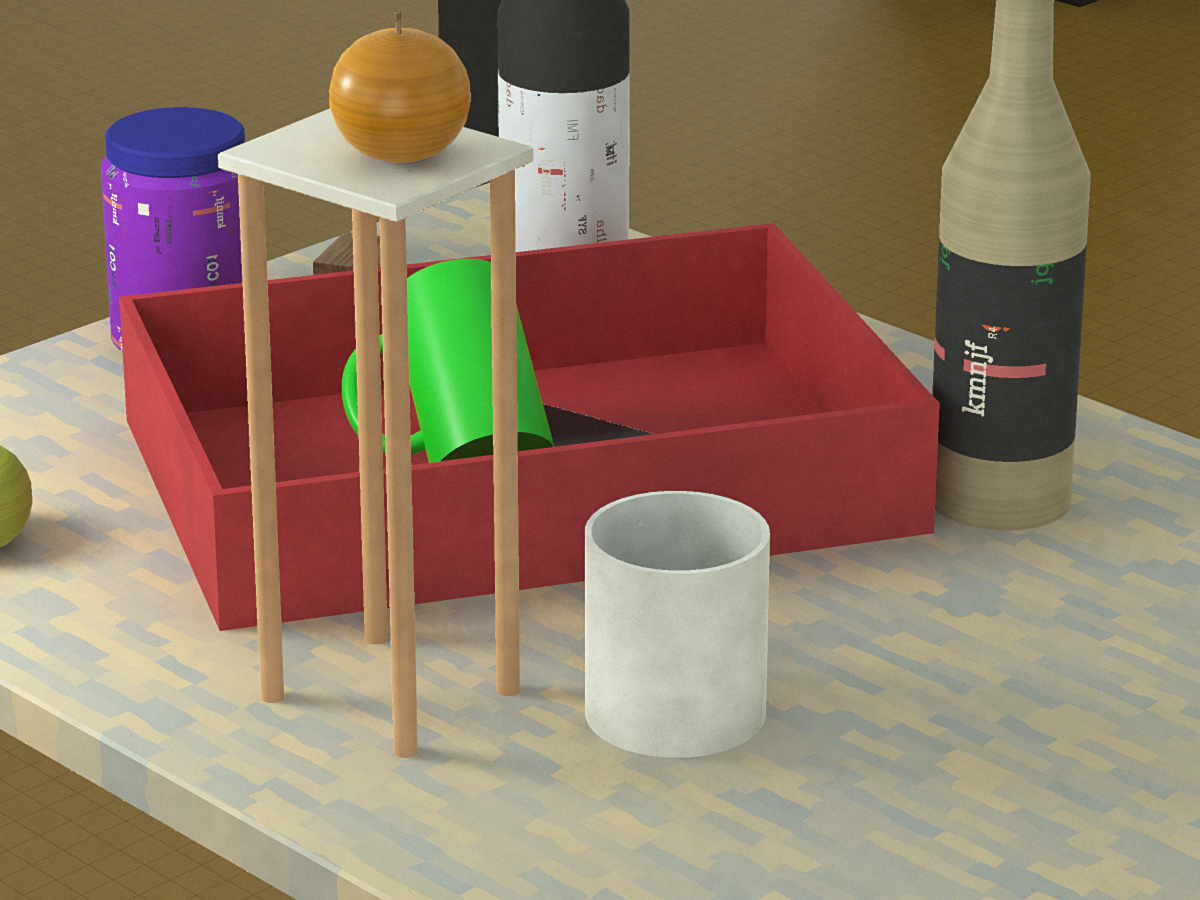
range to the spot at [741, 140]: 4.56 metres
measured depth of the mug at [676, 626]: 1.72 metres
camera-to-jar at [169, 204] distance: 2.10 metres
